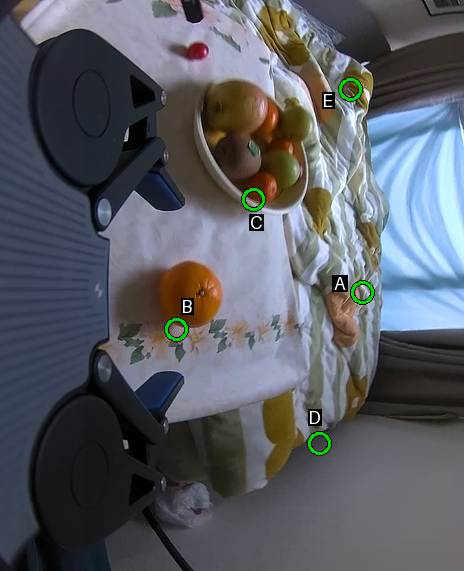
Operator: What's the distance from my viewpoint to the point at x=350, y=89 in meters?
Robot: 0.806
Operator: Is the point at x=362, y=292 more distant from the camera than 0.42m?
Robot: yes
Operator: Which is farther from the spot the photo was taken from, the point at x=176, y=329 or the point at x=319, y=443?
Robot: point at x=319, y=443
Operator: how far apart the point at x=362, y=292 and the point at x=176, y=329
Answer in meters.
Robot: 0.803
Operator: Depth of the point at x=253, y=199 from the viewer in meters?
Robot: 0.289
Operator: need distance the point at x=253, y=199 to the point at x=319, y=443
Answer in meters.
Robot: 0.977
